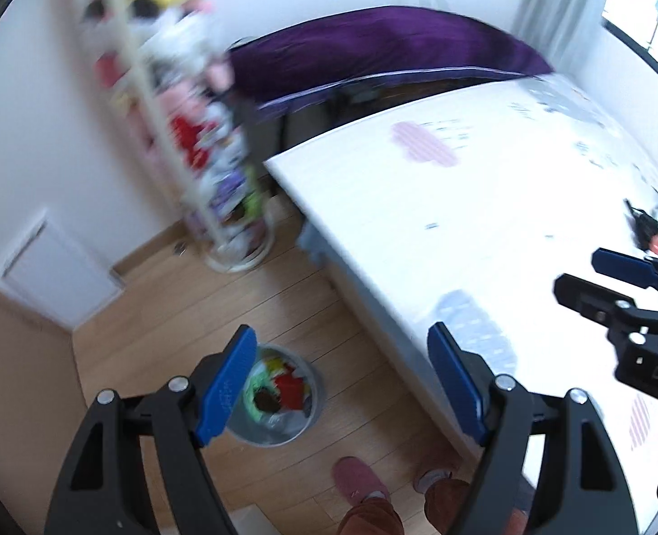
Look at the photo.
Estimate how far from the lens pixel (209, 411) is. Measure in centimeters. Approximately 7.1 centimeters.
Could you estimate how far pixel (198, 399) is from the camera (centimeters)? Approximately 7.2 centimeters.
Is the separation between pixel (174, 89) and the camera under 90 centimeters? Yes.
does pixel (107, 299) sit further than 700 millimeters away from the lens Yes.
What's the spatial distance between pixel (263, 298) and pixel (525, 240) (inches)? Approximately 29.6 inches.
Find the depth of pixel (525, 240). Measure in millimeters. Approximately 386 millimeters.
